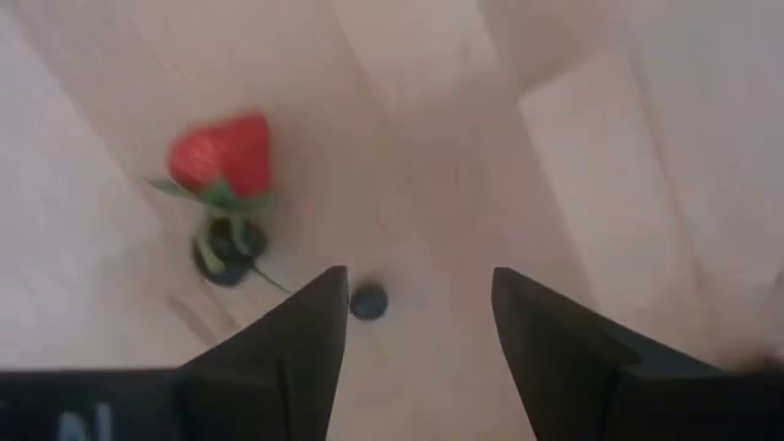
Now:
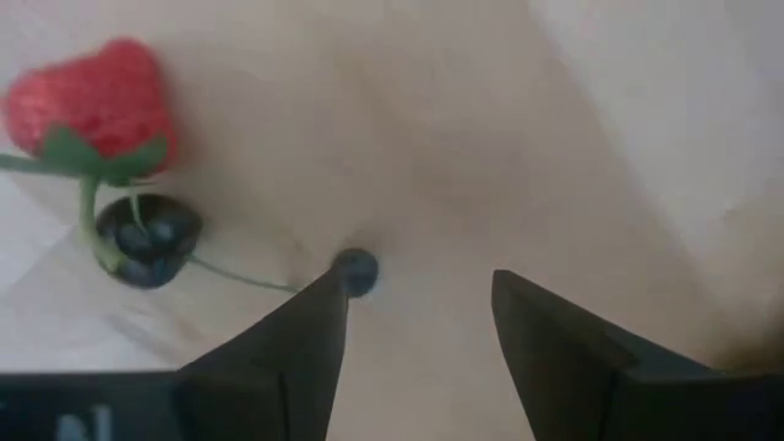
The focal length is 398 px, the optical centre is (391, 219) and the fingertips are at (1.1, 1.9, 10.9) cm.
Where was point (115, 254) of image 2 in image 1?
[216, 259]
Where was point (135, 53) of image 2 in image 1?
[261, 122]
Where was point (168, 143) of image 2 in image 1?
[267, 190]
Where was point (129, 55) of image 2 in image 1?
[258, 124]
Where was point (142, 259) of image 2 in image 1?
[226, 263]
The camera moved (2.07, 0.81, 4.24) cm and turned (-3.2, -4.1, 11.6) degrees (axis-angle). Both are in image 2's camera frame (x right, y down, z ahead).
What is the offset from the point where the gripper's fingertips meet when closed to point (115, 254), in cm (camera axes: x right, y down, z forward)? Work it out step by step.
Same point in image 1: (216, 259)
Lens distortion: small
With the camera's turn undone = (216, 259) rotated by (3.2, 4.1, -11.6) degrees = (259, 266)
Parallax in x = 259 - 115 = 144 px
Pixels from centre = 259 - 391 = -132 px
Depth = (focal length · move right - pixels from centre · move ahead) / parallax = (398 · 2.07 - (-132) · 4.24) / 144 = (823.86 - (-559.68)) / 144 = 1383.54 / 144 = 9.6 cm
Right of the camera = (x - centre x) · depth / focal length = (115 - 391) · 9.6 / 398 = -6.7 cm
Down from the camera = (y - centre y) · depth / focal length = (254 - 219) · 9.6 / 398 = 0.8 cm
Offset = (right, down, depth) - fingertips = (-6.7, 0.8, 9.6) - (1.1, 1.9, 10.9) = (-7.8, -1.1, -1.3) cm
Between the fingers? no
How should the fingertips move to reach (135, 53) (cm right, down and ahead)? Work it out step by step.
Same point in image 1: (261, 122)
Lens distortion: small
With the camera's turn undone = (261, 122) rotated by (3.2, 4.1, -11.6) degrees = (271, 126)
Parallax in x = 271 - 135 = 136 px
Pixels from centre = 271 - 391 = -120 px
Depth = (focal length · move right - pixels from centre · move ahead) / parallax = (398 · 2.07 - (-120) · 4.24) / 136 = (823.86 - (-508.8)) / 136 = 1332.66 / 136 = 9.8 cm
Right of the camera ≈ -6.4 cm
Down from the camera ≈ -4.2 cm
Offset = (right, down, depth) - fingertips = (-6.4, -4.2, 9.8) - (1.1, 1.9, 10.9) = (-7.5, -6.1, -1.1) cm
Between the fingers? no
